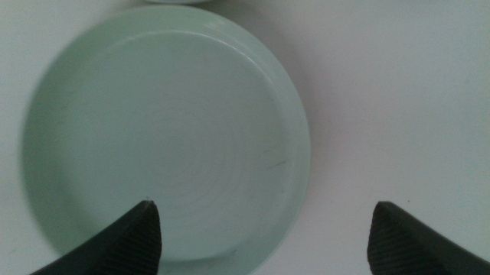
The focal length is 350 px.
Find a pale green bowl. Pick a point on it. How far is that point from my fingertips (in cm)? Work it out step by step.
Where the fingertips would meet: at (264, 228), depth ≈ 11.9 cm
Pale green bowl: at (165, 137), depth ≈ 23.7 cm
Forward = object depth - fingertip depth = 23.7 - 11.9 = 11.8 cm
Right of the fingertips ≈ -6.1 cm
Down from the fingertips ≈ -3.1 cm
Total distance = √(forward² + right² + down²) = √(11.8² + (-6.1)² + (-3.1)²) = 13.6 cm
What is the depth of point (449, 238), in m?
0.231
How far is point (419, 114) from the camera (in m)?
0.230
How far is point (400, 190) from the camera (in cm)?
23.2
